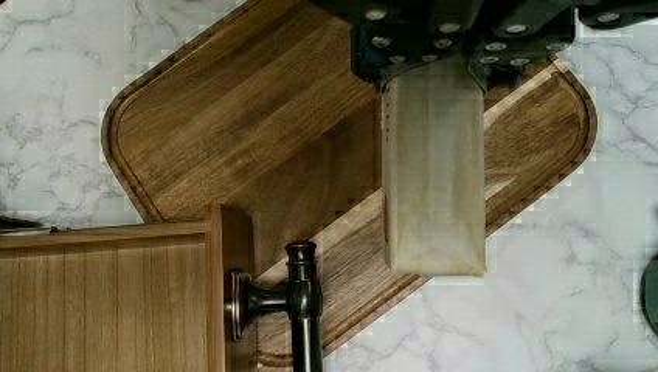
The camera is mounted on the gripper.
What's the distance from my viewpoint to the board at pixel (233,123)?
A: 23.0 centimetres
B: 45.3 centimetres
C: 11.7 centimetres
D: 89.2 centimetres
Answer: B
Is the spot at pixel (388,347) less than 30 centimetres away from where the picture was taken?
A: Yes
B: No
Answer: B
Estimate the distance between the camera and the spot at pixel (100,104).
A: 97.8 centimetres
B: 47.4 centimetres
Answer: B
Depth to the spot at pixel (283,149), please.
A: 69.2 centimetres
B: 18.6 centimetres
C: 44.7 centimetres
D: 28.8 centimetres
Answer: C
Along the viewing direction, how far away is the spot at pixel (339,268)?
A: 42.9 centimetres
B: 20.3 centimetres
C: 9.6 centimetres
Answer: A
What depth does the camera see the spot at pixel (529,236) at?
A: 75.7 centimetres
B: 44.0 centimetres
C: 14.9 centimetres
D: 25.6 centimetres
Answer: B
